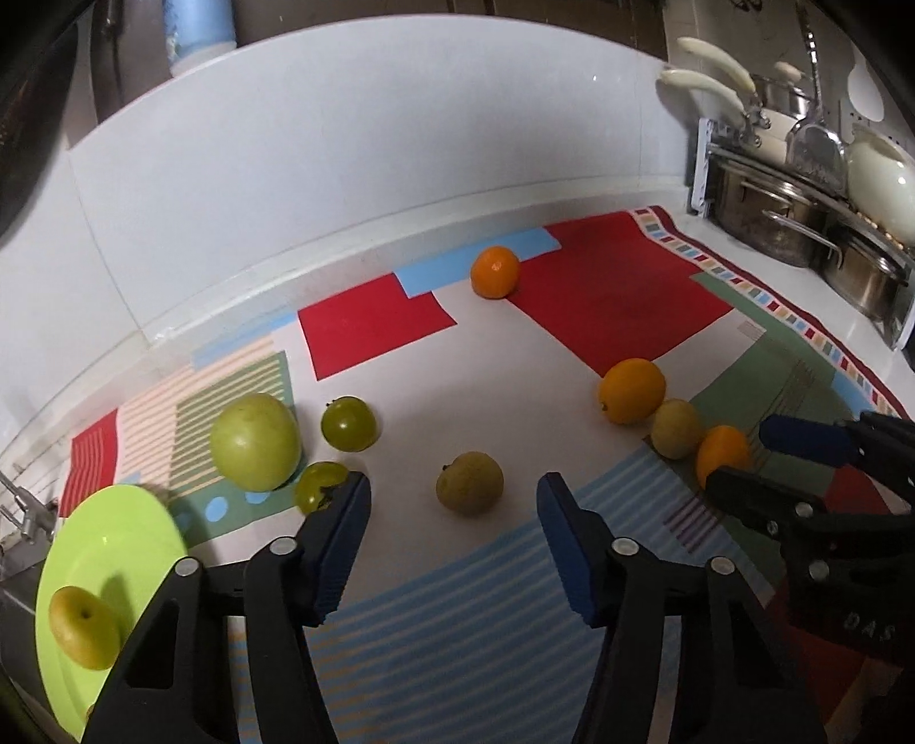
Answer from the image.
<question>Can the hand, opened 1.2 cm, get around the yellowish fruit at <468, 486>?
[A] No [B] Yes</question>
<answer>[A]</answer>
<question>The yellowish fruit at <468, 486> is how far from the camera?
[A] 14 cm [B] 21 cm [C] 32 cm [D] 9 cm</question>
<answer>[A]</answer>
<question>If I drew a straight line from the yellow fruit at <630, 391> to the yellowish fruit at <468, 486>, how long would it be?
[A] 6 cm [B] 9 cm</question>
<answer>[B]</answer>
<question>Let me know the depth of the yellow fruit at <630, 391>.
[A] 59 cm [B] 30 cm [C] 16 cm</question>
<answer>[C]</answer>
